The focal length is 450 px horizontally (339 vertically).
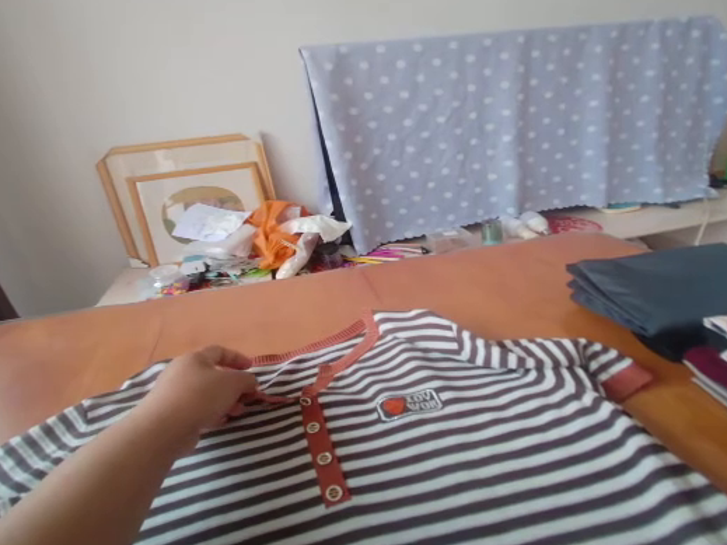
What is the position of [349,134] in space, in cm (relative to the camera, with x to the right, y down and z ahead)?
(-3.6, -47.9, 110.3)

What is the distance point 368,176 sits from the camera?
118.0cm

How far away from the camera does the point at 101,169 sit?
1254 mm

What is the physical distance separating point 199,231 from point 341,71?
2.380ft

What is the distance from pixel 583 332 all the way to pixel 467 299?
0.142 meters

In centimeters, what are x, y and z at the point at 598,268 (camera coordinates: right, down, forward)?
(27.3, -1.0, 54.0)

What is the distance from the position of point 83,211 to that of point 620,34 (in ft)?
5.633

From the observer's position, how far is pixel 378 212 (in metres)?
1.265

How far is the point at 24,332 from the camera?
2.229ft

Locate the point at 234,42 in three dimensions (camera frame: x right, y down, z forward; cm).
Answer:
(-36.9, -86.4, 112.2)

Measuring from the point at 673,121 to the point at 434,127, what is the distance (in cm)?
83.8

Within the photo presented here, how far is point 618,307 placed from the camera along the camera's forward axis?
501mm

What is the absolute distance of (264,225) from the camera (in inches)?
48.67

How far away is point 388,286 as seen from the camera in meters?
0.674

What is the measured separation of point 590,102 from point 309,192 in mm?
921

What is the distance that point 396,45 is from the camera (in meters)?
1.005

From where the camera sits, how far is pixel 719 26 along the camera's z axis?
1.212m

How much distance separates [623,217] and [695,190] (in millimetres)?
302
